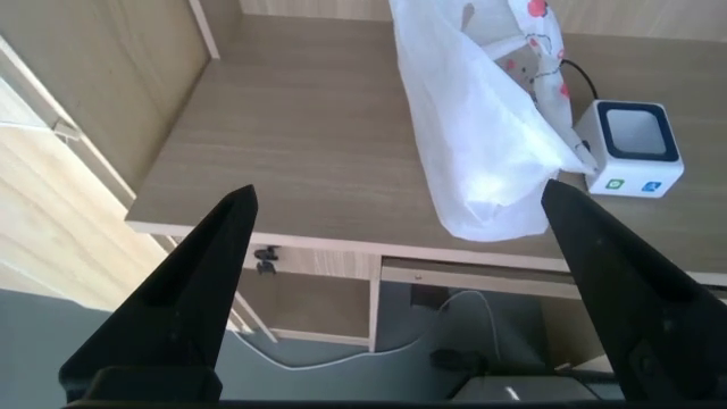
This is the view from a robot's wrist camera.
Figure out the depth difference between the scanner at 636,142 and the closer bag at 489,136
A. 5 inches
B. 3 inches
A
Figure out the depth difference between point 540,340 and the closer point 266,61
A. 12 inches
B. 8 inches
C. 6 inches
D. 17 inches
D
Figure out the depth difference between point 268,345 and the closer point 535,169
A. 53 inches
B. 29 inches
B
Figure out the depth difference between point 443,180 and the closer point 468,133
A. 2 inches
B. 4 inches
A
